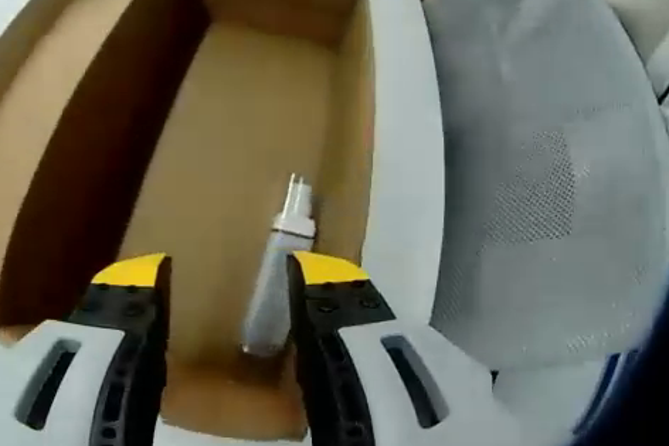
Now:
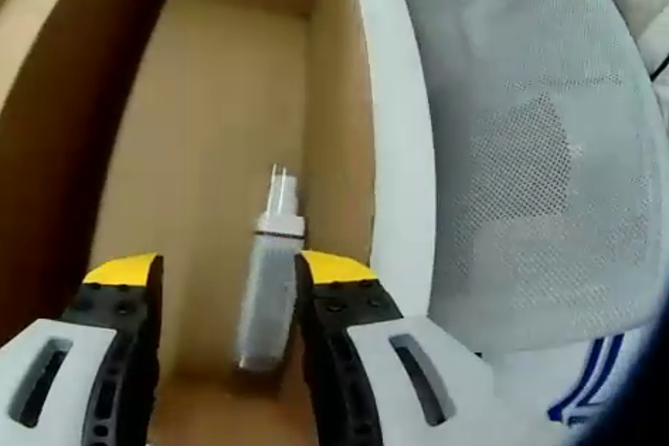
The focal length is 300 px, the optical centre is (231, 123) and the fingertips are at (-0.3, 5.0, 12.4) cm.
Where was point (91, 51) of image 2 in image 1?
[142, 66]
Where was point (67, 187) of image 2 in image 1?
[109, 183]
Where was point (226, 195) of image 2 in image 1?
[248, 198]
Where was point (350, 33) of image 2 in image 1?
[365, 61]
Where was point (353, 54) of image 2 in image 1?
[365, 79]
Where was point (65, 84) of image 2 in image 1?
[118, 91]
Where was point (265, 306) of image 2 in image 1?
[273, 296]
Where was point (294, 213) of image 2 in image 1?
[306, 216]
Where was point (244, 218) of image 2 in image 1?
[263, 217]
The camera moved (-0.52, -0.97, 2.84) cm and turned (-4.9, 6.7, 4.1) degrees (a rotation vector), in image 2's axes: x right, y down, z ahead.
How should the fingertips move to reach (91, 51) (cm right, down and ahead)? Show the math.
Same point in image 1: (142, 66)
Lens distortion: too large to triangulate
Depth ~ 16.3 cm
Right of the camera ~ -8.5 cm
Down from the camera ~ -4.3 cm
From the fingertips = (right, down, depth) - fingertips = (-8.5, -4.3, 16.3) - (-0.3, 5.0, 12.4) = (-8.2, -9.3, 3.9) cm
Between the fingers? no
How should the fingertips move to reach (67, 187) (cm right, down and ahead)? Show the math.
Same point in image 1: (109, 183)
Lens distortion: too large to triangulate
Depth ~ 15.2 cm
Right of the camera ~ -9.5 cm
Down from the camera ~ 3.7 cm
From the fingertips = (right, down, depth) - fingertips = (-9.5, 3.7, 15.2) - (-0.3, 5.0, 12.4) = (-9.2, -1.3, 2.8) cm
Between the fingers? no
